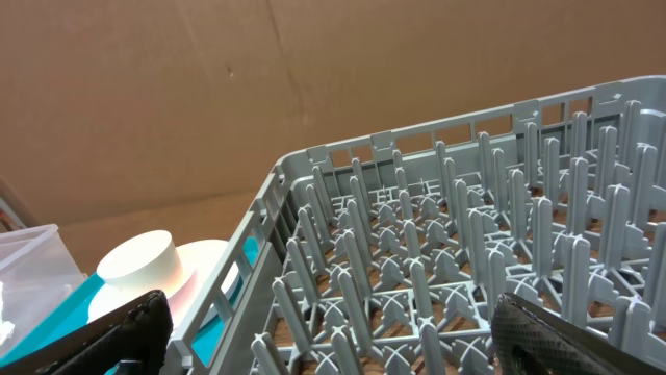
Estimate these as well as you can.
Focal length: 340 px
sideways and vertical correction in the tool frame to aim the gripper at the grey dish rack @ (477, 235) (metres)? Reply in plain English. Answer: The sideways and vertical offset from the gripper's axis to the grey dish rack @ (477, 235) is 0.122 m right and 0.083 m down.
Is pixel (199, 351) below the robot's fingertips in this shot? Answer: Yes.
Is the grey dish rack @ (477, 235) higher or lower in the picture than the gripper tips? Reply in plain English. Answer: The grey dish rack @ (477, 235) is higher in the picture.
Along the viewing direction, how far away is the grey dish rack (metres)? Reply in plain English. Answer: Estimated at 0.281 m.
